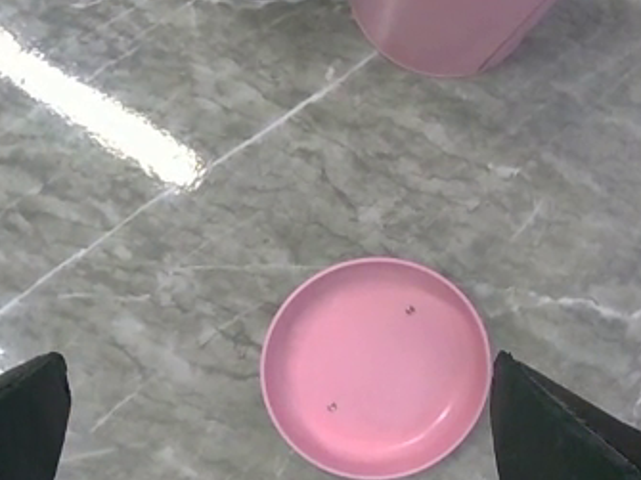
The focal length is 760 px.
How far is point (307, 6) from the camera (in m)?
0.41
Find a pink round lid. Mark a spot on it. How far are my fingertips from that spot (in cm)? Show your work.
Where the fingertips would meet: pixel (274, 374), depth ≈ 14.9 cm
Pink round lid: pixel (377, 350), depth ≈ 38.6 cm
Ahead = object depth − fingertip depth = 38.6 − 14.9 = 23.7 cm
Right of the fingertips ≈ 4.5 cm
Down from the fingertips ≈ 1.7 cm
Straight-line distance = √(ahead² + right² + down²) = √(23.7² + 4.5² + 1.7²) = 24.2 cm
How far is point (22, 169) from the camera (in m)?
0.39
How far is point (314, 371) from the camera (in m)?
0.39
